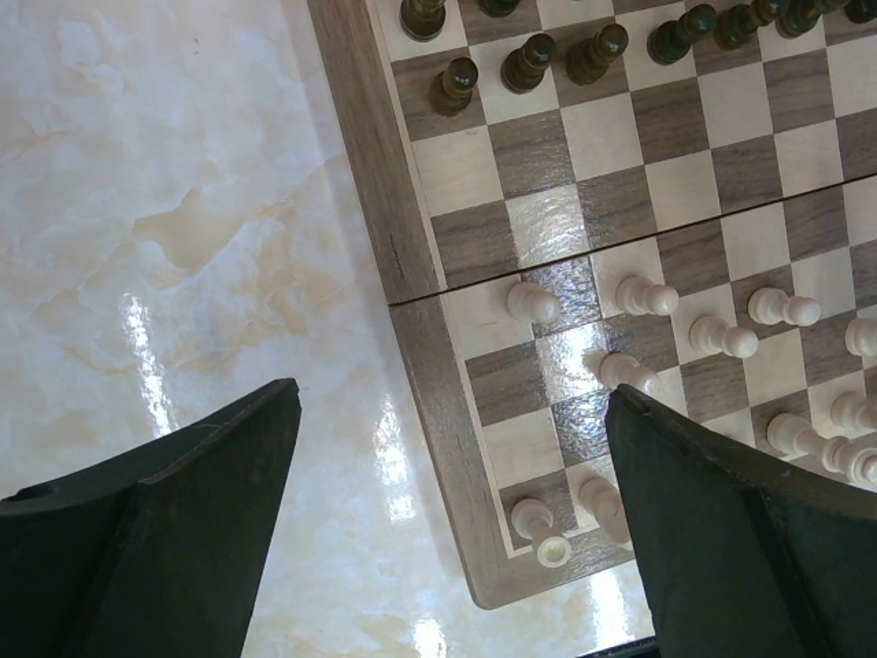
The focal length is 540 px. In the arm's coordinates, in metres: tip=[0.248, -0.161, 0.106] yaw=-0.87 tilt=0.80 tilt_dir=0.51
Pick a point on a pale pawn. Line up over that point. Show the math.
Pale pawn: at (530, 514)
Going straight down, the gripper lands at: (419, 363)
Error right in the picture ≈ 0.046 m
Error up in the picture ≈ -0.065 m
Picture right, in the arm's axes = (cos(yaw), sin(yaw)) = (cos(-0.87), sin(-0.87)) = (0.645, -0.764)
Picture up, in the arm's axes = (-sin(yaw), cos(yaw)) = (0.764, 0.645)
Move = error right × picture right + error up × picture up = 0.046 × (0.645, -0.764) + (-0.065) × (0.764, 0.645) = (-0.020, -0.077) m
Goal = tip + move = (0.248, -0.161) + (-0.020, -0.077) = (0.228, -0.238) m
Distance to move = √((-0.020)² + (-0.077)²) = 0.080 m
Lined up before the move (within 0.02 m)? 0.080 ≥ 0.02, so no
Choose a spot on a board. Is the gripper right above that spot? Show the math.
Board: at (640, 165)
Going straight down, the gripper lands at: (419, 363)
Error right in the picture ≈ 0.092 m
Error up in the picture ≈ 0.081 m
Picture right, in the arm's axes = (cos(yaw), sin(yaw)) = (cos(-0.87), sin(-0.87)) = (0.645, -0.764)
Picture up, in the arm's axes = (-sin(yaw), cos(yaw)) = (0.764, 0.645)
Move = error right × picture right + error up × picture up = 0.092 × (0.645, -0.764) + 0.081 × (0.764, 0.645) = (0.121, -0.018) m
Goal = tip + move = (0.248, -0.161) + (0.121, -0.018) = (0.369, -0.179) m
Distance to move = √(0.121² + (-0.018)²) = 0.122 m
Lined up (within 0.02 m)? 0.122 ≥ 0.02, so no
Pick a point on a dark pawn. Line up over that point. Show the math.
Dark pawn: at (589, 58)
Going straight down, the gripper lands at: (419, 363)
Error right in the picture ≈ 0.062 m
Error up in the picture ≈ 0.115 m
Picture right, in the arm's axes = (cos(yaw), sin(yaw)) = (cos(-0.87), sin(-0.87)) = (0.645, -0.764)
Picture up, in the arm's axes = (-sin(yaw), cos(yaw)) = (0.764, 0.645)
Move = error right × picture right + error up × picture up = 0.062 × (0.645, -0.764) + 0.115 × (0.764, 0.645) = (0.128, 0.027) m
Goal = tip + move = (0.248, -0.161) + (0.128, 0.027) = (0.376, -0.134) m
Distance to move = √(0.128² + 0.027²) = 0.131 m
Lined up before the move (within 0.02 m)? 0.131 ≥ 0.02, so no
